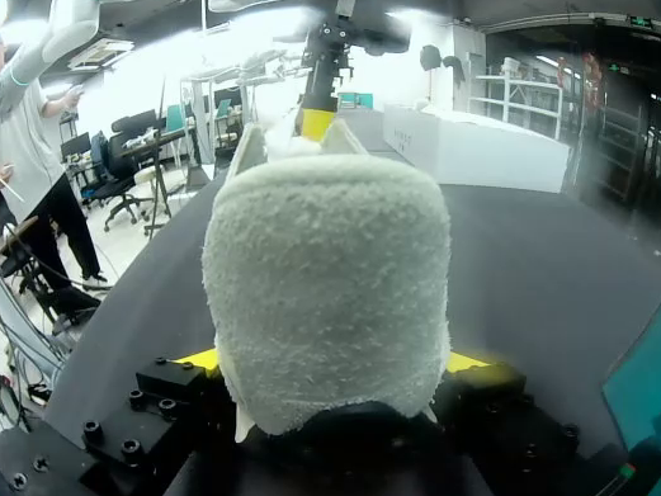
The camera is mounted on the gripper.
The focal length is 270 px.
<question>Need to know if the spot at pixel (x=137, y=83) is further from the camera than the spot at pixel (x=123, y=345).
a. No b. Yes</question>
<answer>b</answer>
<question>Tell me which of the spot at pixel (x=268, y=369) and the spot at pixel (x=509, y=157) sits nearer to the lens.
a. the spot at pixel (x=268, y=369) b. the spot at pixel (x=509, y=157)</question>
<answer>a</answer>
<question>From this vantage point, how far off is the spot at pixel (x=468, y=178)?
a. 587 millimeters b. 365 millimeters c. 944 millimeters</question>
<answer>b</answer>
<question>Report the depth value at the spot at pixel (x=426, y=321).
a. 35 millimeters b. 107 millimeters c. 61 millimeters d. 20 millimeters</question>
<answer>c</answer>
